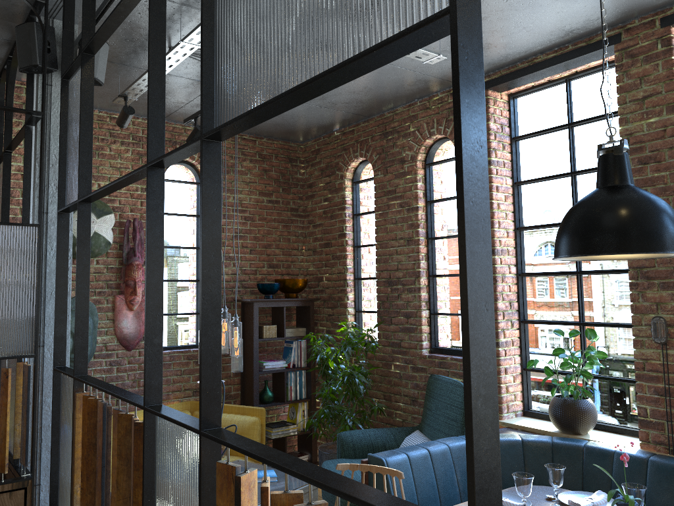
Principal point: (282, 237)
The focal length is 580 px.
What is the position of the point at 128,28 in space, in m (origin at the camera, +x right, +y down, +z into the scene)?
(-0.93, -1.26, 3.49)

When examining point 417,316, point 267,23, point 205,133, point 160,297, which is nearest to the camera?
point 267,23

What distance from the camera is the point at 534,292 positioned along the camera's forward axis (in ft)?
13.8

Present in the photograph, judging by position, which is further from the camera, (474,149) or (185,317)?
(185,317)

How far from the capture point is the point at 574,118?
158 inches

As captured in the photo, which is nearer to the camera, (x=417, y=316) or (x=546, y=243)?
(x=546, y=243)

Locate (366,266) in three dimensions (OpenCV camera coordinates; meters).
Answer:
(0.80, 0.27, 5.50)

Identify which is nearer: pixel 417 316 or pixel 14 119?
pixel 14 119

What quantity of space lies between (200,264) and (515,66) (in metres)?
3.56

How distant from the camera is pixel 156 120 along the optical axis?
165 centimetres

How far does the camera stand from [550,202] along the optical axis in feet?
13.6

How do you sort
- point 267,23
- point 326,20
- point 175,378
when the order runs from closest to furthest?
point 326,20 → point 267,23 → point 175,378

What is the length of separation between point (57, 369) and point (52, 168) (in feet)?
4.47

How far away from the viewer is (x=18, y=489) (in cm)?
283

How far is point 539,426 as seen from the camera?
3.87 meters

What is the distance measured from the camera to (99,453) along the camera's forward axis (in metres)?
1.92

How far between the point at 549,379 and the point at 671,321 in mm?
1065

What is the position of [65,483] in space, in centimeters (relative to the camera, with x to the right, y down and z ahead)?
(-86, 98, 231)

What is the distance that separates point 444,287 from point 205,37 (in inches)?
149

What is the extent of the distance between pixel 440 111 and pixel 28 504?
12.7 feet

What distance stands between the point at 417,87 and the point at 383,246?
138cm

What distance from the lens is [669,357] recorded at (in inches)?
126

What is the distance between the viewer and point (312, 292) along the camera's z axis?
5.95 metres
